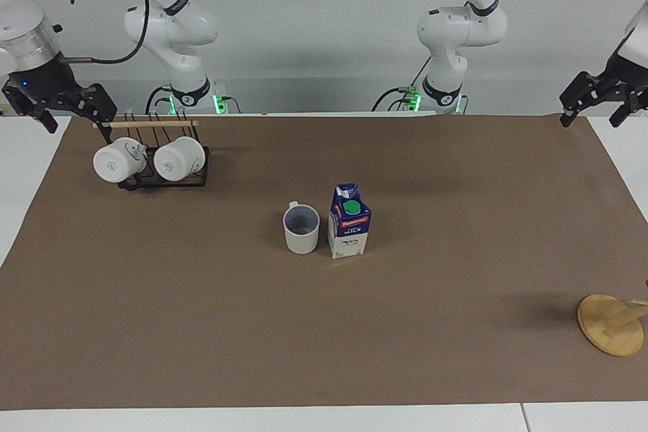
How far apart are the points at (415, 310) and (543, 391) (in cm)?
28.3
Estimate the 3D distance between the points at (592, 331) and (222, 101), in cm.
121.8
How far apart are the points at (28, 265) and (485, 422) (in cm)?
104.1
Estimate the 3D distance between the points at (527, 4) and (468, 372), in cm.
149.3
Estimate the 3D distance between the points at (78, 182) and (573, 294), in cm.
126.2
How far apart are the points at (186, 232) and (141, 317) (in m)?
0.218
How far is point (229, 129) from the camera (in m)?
1.209
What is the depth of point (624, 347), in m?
0.845
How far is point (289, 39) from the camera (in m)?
1.719
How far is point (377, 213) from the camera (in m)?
1.044
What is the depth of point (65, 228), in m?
0.999
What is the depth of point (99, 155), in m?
0.942
